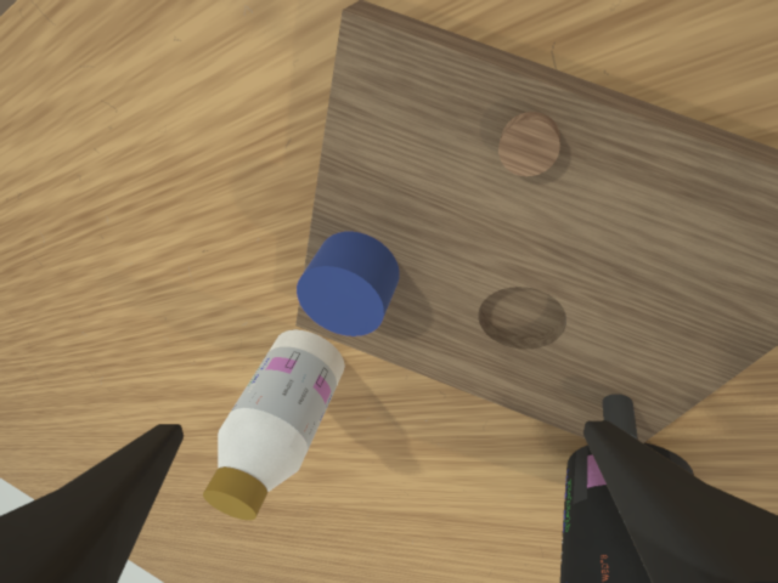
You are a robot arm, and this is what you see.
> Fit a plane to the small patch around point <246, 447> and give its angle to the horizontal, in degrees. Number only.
60
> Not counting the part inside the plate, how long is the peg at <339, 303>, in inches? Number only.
1
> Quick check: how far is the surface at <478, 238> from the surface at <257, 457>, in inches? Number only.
6
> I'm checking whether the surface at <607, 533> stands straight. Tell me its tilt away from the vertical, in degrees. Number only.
3
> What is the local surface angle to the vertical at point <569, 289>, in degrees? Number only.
90
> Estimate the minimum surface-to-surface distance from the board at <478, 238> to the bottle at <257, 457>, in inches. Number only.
1
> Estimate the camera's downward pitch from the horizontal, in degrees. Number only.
46
